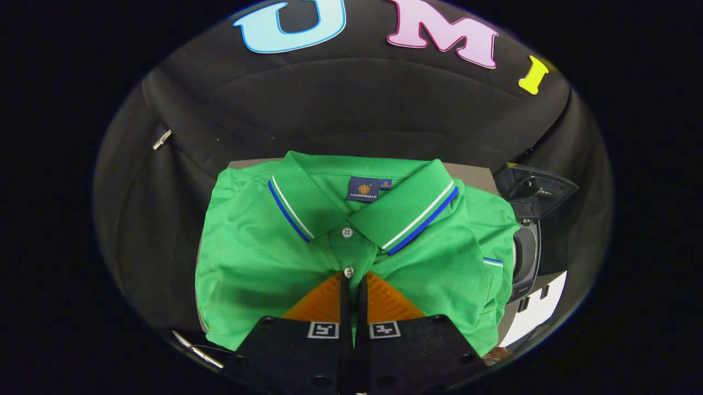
### Distance of the spot at (278, 302) from the lens?
Options: 37.1 centimetres | 21.4 centimetres | 64.2 centimetres | 12.3 centimetres
12.3 centimetres

### Estimate depth: the spot at (419, 252).
Options: 22.7 centimetres | 13.8 centimetres | 8.4 centimetres
13.8 centimetres

### Identify the one closer to the camera: the spot at (290, 219) or the spot at (281, 95).
Options: the spot at (281, 95) | the spot at (290, 219)
the spot at (290, 219)

### Estimate depth: the spot at (373, 89).
Options: 9.9 centimetres | 16.2 centimetres | 26.7 centimetres | 43.8 centimetres
43.8 centimetres

### From where this photo was taken, how far away is the spot at (357, 251)?
Options: 7.4 centimetres | 14.3 centimetres
14.3 centimetres

### does the spot at (476, 248) exceed 20 centimetres in distance from the camera
Options: No | Yes
No

